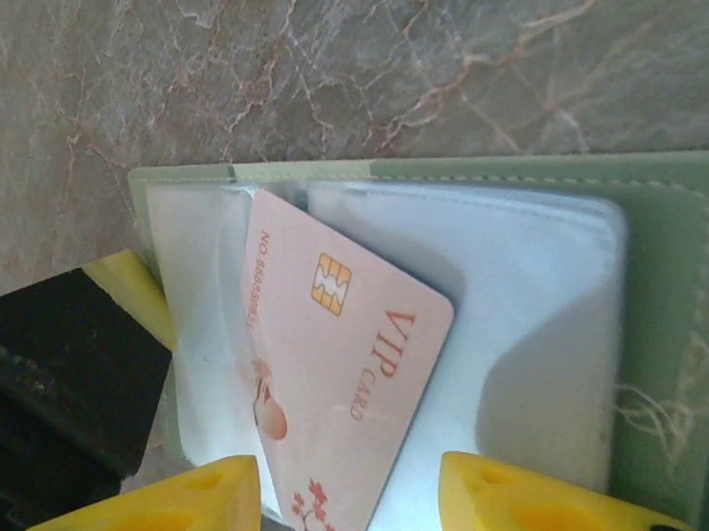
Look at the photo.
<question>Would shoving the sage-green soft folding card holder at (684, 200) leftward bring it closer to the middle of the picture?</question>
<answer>yes</answer>
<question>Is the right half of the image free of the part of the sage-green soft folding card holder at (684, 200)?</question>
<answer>no</answer>
